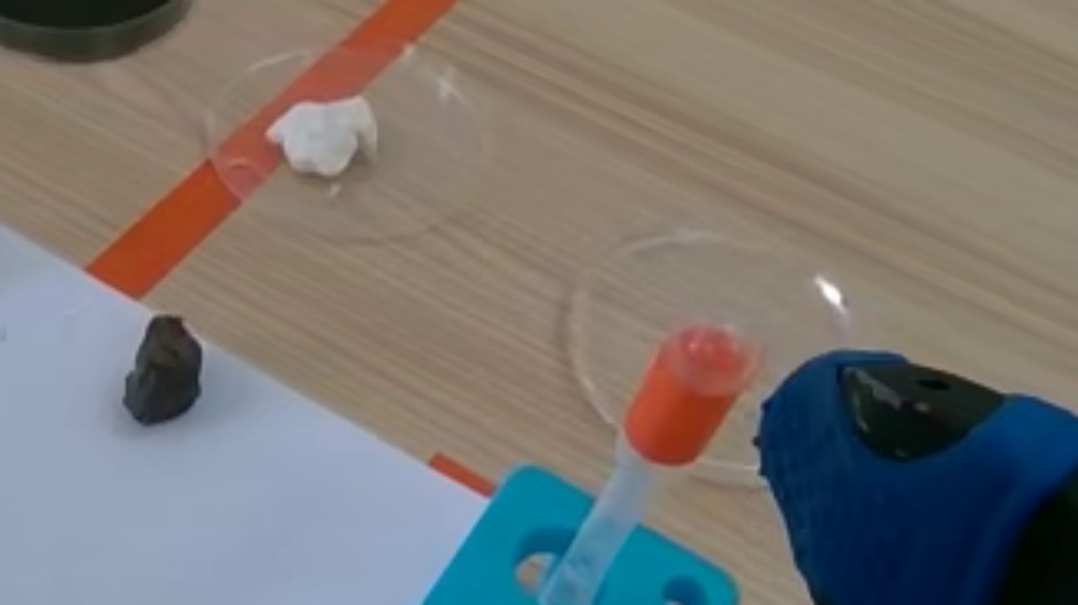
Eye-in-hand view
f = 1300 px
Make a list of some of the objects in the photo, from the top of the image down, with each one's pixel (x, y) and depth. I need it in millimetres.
- clear petri dish: [431, 160], 415 mm
- clear petri dish: [646, 289], 390 mm
- dark rock: [163, 381], 330 mm

